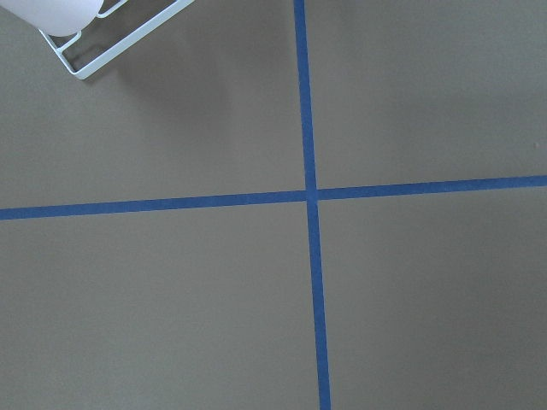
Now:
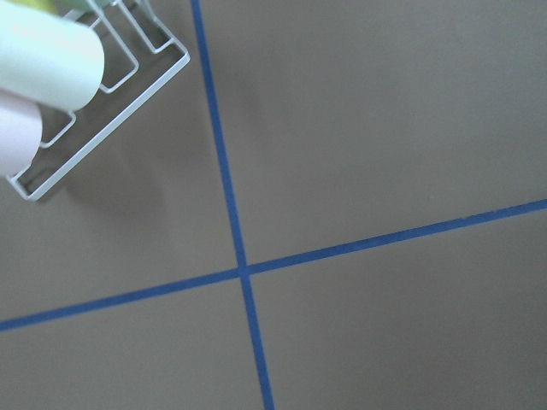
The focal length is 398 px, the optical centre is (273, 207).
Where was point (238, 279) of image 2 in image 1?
[305, 203]
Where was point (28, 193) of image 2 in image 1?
[73, 70]
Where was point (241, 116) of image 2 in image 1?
[332, 15]
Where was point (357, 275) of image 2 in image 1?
[438, 219]
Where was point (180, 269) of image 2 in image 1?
[240, 183]
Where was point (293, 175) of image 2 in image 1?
[383, 94]
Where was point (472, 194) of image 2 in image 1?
out of view
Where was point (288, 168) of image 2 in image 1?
[379, 85]
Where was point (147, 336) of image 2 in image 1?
[194, 252]
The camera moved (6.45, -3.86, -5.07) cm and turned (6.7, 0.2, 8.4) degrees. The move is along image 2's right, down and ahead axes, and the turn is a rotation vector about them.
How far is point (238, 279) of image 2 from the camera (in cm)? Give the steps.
In image 1: (305, 203)
Lens distortion: small
Without the rotation = (305, 203) rotated by (-6.7, -0.2, -8.4) degrees = (306, 245)
Parallax in x = 306 - 238 = 68 px
Pixels from centre = 306 - 273 = 33 px
Depth = (focal length * move right - pixels from centre * move ahead) / parallax = (398 * 6.45 - 33 * (-5.07)) / 68 = (2567.1 - (-167.31)) / 68 = 2734.41 / 68 = 40.2 cm
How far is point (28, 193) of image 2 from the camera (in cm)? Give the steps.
In image 1: (73, 70)
Lens distortion: small
Without the rotation = (73, 70) rotated by (-6.7, -0.2, -8.4) degrees = (63, 149)
Parallax in y = 149 - 193 = -44 px
Pixels from centre = 149 - 207 = -58 px
Depth = (focal length * move down - pixels from centre * move ahead) / parallax = (398 * (-3.86) - (-58) * (-5.07)) / (-44) = (-1536.28 - 294.06) / (-44) = -1830.34 / (-44) = 41.6 cm
